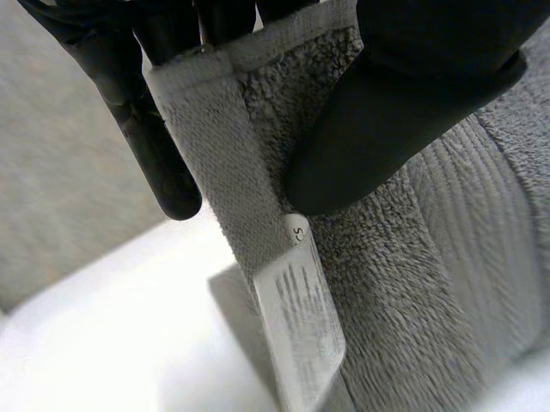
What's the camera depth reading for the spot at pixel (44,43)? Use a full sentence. The camera sees the spot at pixel (44,43) at a depth of 0.53 metres.
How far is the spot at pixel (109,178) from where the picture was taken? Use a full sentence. The spot at pixel (109,178) lies at roughly 0.60 metres from the camera.
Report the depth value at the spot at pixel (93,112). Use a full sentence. The spot at pixel (93,112) has a depth from the camera of 0.57 metres.
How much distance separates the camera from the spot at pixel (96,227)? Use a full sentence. Judging by eye, the spot at pixel (96,227) is 0.60 metres from the camera.
